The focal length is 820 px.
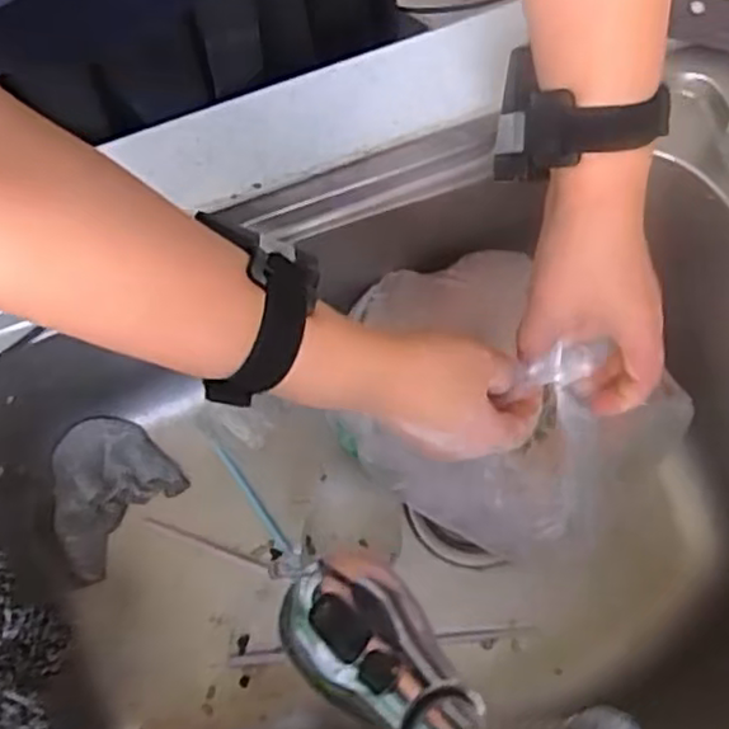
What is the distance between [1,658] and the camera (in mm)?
461

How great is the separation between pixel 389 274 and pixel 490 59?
0.569 ft

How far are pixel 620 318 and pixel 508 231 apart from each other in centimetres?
18.3

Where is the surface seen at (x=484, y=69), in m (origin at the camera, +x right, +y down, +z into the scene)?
(0.072, -0.178, 0.489)

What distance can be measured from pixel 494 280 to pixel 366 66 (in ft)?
0.570

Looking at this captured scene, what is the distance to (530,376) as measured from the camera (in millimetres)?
469

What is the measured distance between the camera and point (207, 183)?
48.5 cm

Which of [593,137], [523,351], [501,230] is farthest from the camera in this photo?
[501,230]

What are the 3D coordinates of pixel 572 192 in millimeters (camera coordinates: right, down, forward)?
(100, -83, 393)

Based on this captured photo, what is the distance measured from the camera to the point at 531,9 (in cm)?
37.6

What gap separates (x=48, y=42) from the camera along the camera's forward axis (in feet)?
1.245

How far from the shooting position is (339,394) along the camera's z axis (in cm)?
38.5

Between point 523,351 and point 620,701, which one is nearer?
point 523,351

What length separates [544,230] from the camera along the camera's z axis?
0.415m

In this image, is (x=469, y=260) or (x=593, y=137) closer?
(x=593, y=137)

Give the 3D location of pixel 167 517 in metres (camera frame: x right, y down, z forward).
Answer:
(-0.155, 0.119, 0.645)

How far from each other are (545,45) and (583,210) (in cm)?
7.8

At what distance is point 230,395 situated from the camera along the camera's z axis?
0.365m

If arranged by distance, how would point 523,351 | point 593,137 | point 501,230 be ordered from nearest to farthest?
point 593,137 < point 523,351 < point 501,230

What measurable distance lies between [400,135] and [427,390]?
0.181 meters

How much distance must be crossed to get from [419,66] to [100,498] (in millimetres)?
389

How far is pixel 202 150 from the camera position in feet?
1.605

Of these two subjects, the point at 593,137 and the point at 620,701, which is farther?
the point at 620,701
